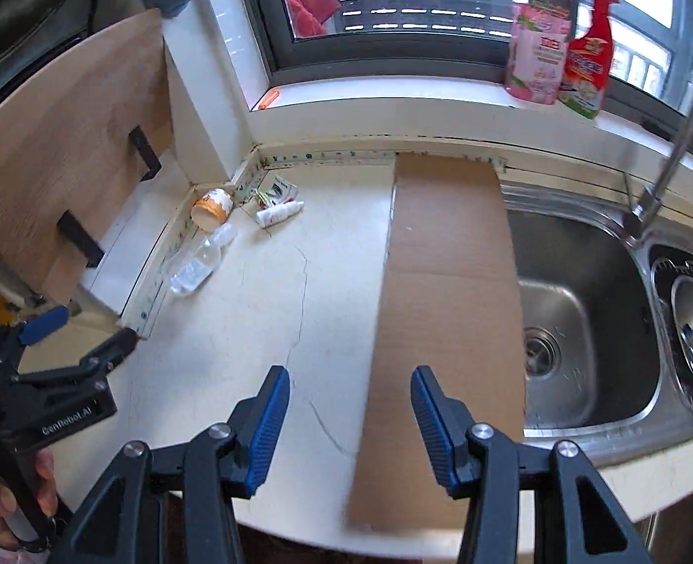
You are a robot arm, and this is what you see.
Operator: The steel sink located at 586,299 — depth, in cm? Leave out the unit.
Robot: 45.3
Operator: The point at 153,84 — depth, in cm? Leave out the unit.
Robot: 26.2
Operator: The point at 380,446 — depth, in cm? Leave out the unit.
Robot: 24.8
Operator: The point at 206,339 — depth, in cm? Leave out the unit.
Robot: 34.1
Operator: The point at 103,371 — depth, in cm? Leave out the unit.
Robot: 12.4
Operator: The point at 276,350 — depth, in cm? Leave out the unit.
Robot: 32.2
